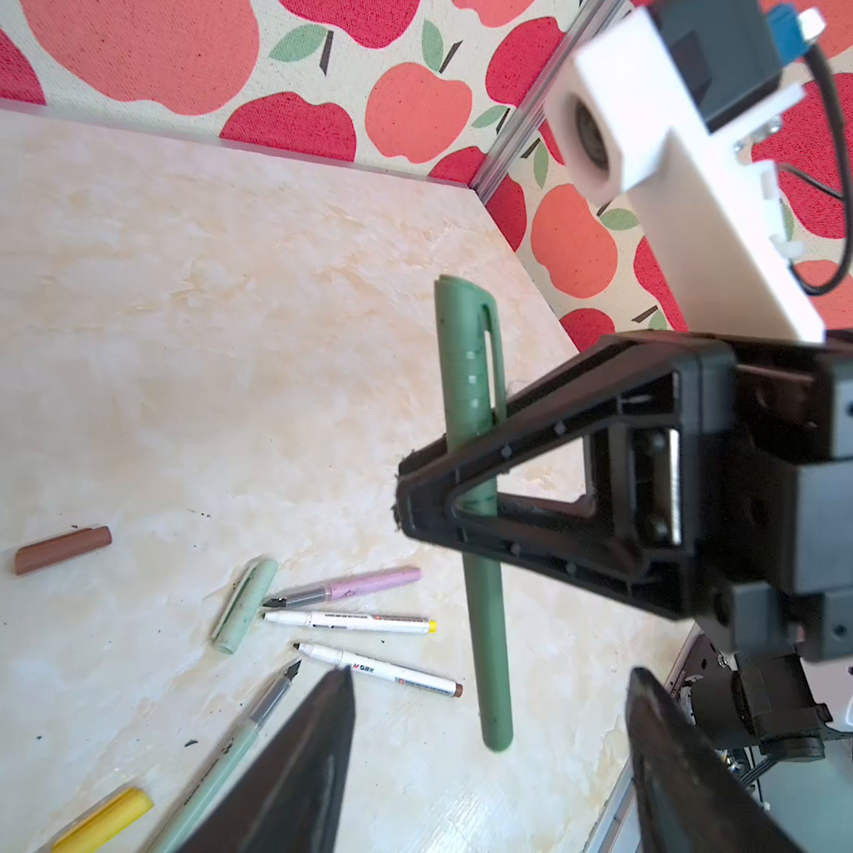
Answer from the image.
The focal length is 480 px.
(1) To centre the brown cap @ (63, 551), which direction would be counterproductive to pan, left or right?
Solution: right
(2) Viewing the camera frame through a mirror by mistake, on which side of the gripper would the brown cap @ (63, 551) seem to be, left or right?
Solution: right
